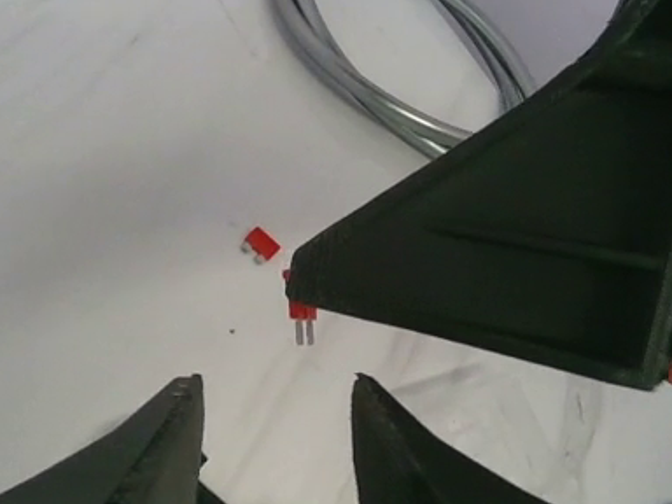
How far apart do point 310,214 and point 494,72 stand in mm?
318

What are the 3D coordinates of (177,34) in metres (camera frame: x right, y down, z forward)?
(-0.105, -0.144, 0.456)

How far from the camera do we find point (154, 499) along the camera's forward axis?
0.280 ft

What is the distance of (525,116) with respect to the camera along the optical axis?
15.4 centimetres

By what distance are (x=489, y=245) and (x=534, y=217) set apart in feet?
0.04

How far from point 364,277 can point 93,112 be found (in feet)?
0.89

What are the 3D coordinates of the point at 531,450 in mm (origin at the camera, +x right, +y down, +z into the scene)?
(119, 122, 422)

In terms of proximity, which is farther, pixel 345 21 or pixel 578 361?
pixel 345 21

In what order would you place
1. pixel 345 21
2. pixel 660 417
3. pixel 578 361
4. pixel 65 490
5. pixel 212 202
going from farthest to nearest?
1. pixel 345 21
2. pixel 660 417
3. pixel 212 202
4. pixel 578 361
5. pixel 65 490

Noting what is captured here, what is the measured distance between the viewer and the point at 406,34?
24.52 inches

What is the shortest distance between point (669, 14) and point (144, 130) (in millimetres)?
308

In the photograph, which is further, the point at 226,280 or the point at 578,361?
the point at 226,280

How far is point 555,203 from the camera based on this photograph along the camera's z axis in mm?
153

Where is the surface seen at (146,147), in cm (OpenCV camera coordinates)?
(-10.8, -5.9, 38.7)

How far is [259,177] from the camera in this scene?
42.4 centimetres

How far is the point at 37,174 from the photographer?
0.34m

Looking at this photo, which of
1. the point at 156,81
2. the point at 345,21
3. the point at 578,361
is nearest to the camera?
the point at 578,361

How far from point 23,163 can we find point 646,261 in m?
0.30

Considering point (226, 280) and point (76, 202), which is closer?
point (76, 202)

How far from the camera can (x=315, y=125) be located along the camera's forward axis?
0.48 m

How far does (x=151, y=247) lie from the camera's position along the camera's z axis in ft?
1.15

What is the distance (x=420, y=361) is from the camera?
412 mm

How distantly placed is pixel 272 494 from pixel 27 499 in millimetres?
249
